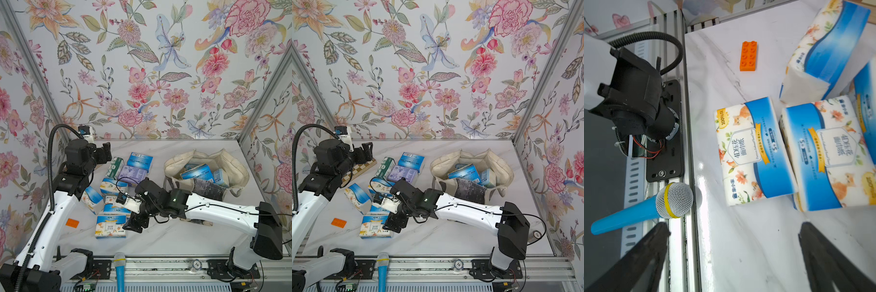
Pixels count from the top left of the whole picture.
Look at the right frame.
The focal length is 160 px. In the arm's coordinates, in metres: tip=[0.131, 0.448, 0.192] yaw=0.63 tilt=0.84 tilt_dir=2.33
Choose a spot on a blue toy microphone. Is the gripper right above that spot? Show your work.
Blue toy microphone: at (646, 210)
Going straight down, the gripper lands at: (749, 216)
Gap right in the picture ≈ -0.157 m
Gap up in the picture ≈ 0.008 m
Picture right, in the arm's axes = (cos(yaw), sin(yaw)) = (cos(0.63), sin(0.63)) = (0.808, 0.589)
Picture up, in the arm's axes = (-sin(yaw), cos(yaw)) = (-0.589, 0.808)
Move = gap right × picture right + gap up × picture up = -0.157 × (0.808, 0.589) + 0.008 × (-0.589, 0.808) = (-0.132, -0.086) m
Goal = tip + move = (0.131, 0.448) + (-0.132, -0.086) = (-0.001, 0.362) m
Length of the move = √((-0.132)² + (-0.086)²) = 0.158 m
Lined up (within 0.02 m)? 0.158 ≥ 0.02, so no
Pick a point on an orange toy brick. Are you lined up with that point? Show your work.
Orange toy brick: at (748, 56)
Going straight down, the gripper lands at: (749, 216)
Gap right in the picture ≈ 0.007 m
Gap up in the picture ≈ 0.287 m
Picture right, in the arm's axes = (cos(yaw), sin(yaw)) = (cos(0.63), sin(0.63)) = (0.808, 0.589)
Picture up, in the arm's axes = (-sin(yaw), cos(yaw)) = (-0.589, 0.808)
Move = gap right × picture right + gap up × picture up = 0.007 × (0.808, 0.589) + 0.287 × (-0.589, 0.808) = (-0.163, 0.236) m
Goal = tip + move = (0.131, 0.448) + (-0.163, 0.236) = (-0.032, 0.684) m
Length of the move = √((-0.163)² + 0.236²) = 0.287 m
Lined up (within 0.02 m)? 0.287 ≥ 0.02, so no
